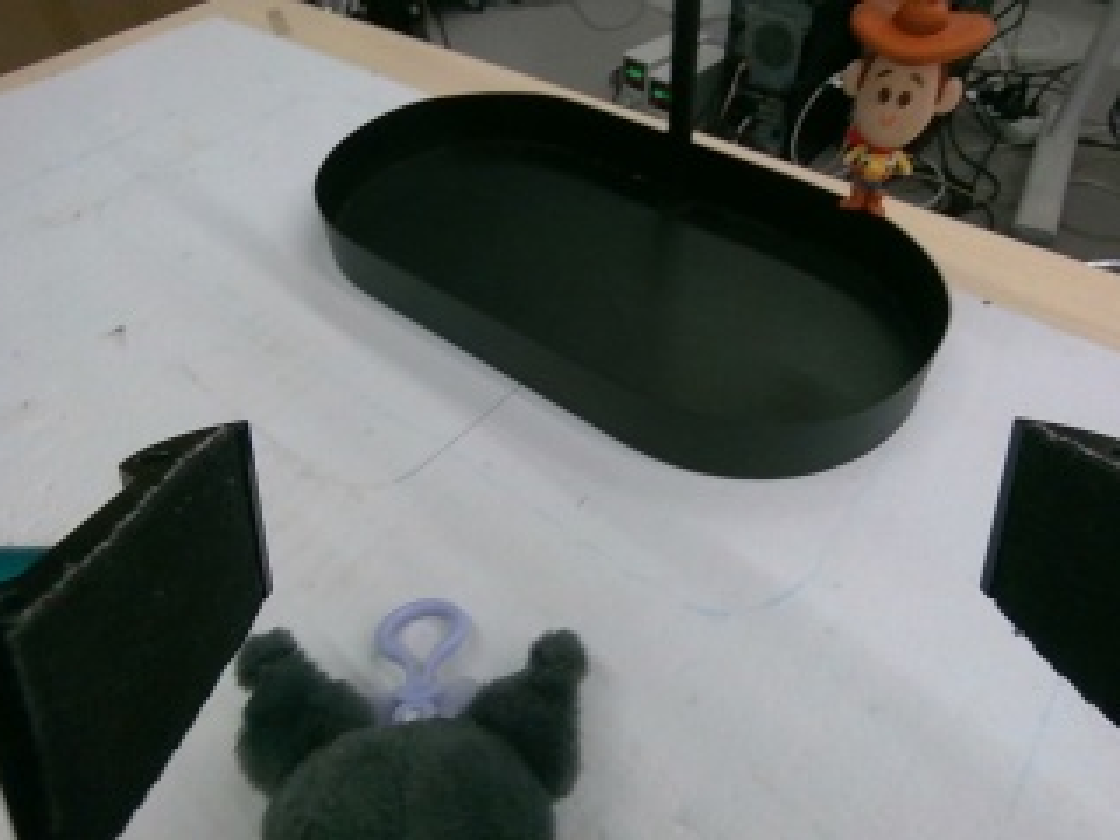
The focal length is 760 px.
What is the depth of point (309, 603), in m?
0.243
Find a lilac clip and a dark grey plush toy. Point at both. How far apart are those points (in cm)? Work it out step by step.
Lilac clip: at (442, 698), depth ≈ 21.4 cm
Dark grey plush toy: at (463, 778), depth ≈ 16.1 cm
Difference in the image plane ≈ 1.2 cm
Depth difference = 21.4 - 16.1 = 5.3 cm
Distance = √(difference in the image plane² + depth difference²) = √(1.2² + 5.3²) = 5.4 cm
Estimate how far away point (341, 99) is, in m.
0.482
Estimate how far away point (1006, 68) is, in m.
1.778
